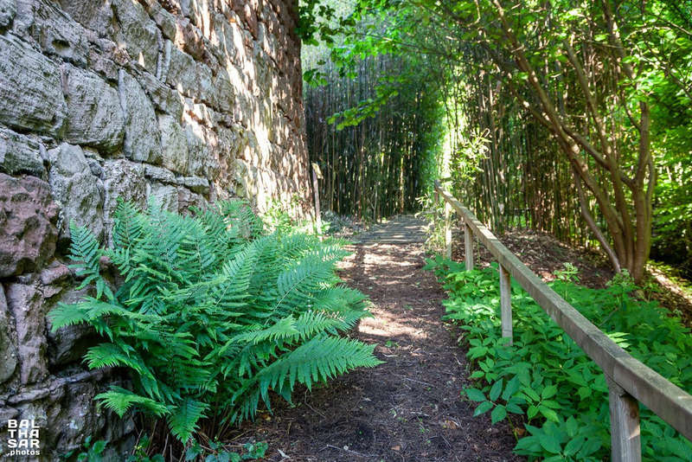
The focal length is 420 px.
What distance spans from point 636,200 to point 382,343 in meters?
3.62

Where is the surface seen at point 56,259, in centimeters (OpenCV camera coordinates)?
(-91, 9, 133)

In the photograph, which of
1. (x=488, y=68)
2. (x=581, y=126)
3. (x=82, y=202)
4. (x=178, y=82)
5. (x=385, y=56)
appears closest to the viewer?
(x=82, y=202)

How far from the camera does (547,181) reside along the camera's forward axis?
5.71 m

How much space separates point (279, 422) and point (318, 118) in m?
6.47

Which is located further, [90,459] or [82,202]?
[82,202]

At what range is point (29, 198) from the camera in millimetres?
1242

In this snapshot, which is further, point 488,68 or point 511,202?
point 511,202

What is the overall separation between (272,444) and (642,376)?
121cm

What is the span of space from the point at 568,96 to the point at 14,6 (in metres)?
5.83

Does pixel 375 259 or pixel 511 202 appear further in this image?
pixel 511 202

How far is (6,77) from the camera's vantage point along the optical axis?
1.19m

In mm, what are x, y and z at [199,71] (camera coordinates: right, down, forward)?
(-871, -948, 2510)

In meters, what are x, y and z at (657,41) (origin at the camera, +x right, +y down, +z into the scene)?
(2.83, -1.72, 3.84)

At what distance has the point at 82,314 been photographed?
3.85ft

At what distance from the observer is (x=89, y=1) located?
5.26 feet

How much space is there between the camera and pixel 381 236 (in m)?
6.14

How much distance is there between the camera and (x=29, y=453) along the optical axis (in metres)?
1.06

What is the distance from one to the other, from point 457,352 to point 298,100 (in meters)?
3.65

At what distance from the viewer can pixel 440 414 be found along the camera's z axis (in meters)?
1.83

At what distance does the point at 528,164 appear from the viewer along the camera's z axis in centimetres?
574

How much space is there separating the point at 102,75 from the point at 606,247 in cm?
512

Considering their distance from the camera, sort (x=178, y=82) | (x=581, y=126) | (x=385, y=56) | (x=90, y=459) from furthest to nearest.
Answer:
(x=385, y=56) → (x=581, y=126) → (x=178, y=82) → (x=90, y=459)
